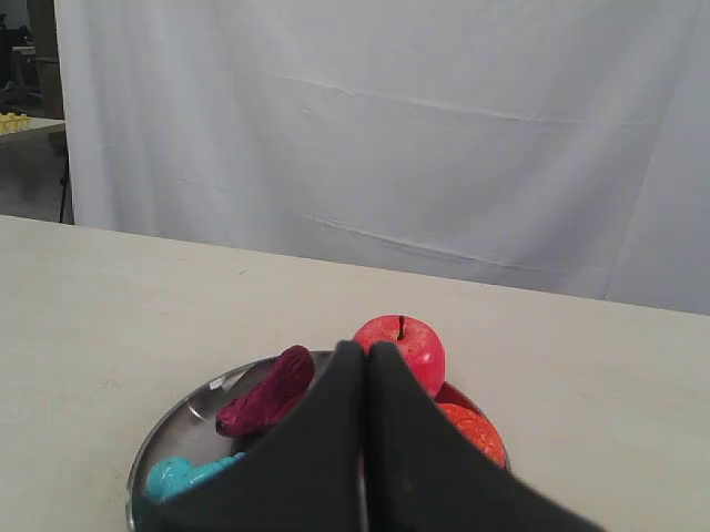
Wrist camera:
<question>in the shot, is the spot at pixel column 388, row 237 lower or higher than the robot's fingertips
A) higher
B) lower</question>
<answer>A</answer>
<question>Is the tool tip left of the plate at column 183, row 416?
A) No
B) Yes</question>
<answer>A</answer>
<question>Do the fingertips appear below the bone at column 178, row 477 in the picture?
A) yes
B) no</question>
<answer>B</answer>
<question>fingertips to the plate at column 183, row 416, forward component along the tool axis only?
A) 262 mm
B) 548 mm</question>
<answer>A</answer>
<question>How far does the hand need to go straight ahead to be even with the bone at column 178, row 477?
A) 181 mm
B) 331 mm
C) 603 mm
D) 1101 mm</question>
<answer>A</answer>
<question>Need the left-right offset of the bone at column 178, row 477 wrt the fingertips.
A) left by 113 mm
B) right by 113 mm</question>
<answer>A</answer>
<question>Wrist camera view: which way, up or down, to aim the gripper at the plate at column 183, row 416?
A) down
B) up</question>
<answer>A</answer>
